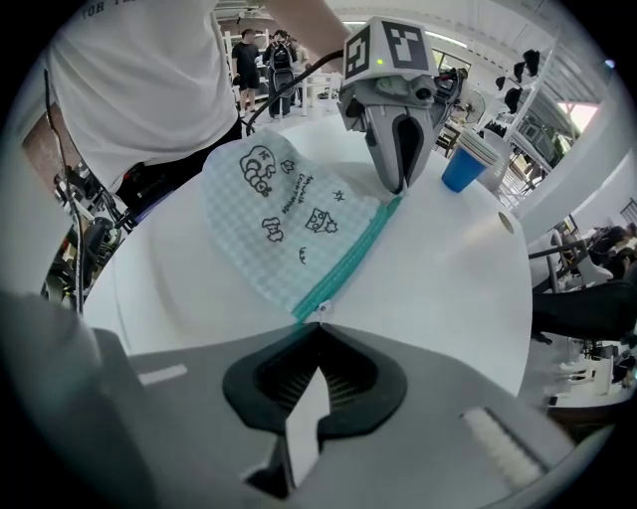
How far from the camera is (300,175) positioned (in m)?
0.153

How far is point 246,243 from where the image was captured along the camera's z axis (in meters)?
0.126

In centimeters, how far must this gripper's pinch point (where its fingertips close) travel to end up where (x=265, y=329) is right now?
4.0

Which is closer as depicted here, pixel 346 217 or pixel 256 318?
pixel 256 318

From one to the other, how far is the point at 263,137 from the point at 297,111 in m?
2.904

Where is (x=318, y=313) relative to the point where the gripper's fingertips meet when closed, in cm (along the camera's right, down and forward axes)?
(0.4, -0.1, 1.0)

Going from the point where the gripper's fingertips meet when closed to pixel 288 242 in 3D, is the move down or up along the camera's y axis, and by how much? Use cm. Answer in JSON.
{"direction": "up", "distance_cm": 6.1}

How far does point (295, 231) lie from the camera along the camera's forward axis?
0.140 metres

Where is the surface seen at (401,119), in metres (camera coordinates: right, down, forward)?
(0.089, -0.147, 0.125)

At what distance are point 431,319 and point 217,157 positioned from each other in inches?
10.16

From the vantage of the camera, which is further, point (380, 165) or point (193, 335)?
point (380, 165)

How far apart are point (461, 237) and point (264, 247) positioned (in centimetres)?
25.0

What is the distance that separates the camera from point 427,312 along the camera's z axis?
0.120 metres

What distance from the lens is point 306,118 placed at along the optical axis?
1.825 m

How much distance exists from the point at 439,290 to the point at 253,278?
182 millimetres

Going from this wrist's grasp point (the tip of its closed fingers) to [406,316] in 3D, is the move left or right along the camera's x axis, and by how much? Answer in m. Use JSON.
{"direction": "right", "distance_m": 0.083}

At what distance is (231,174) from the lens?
122 millimetres

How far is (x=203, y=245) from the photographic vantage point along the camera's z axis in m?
0.138

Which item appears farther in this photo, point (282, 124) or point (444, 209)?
point (282, 124)

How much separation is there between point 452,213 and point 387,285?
0.174 m

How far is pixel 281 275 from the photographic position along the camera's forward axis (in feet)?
0.399

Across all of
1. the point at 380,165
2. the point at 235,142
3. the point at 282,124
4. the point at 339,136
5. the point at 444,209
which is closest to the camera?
the point at 235,142

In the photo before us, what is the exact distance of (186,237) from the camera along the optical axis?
141 millimetres

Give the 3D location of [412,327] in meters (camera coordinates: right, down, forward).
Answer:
(0.081, 0.069, 0.114)

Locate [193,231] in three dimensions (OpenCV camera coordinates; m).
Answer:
(-0.153, -0.023, 0.145)

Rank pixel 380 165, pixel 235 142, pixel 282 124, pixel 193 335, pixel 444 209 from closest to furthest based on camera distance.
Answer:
pixel 193 335 → pixel 235 142 → pixel 380 165 → pixel 444 209 → pixel 282 124

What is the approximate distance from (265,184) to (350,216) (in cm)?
9.0
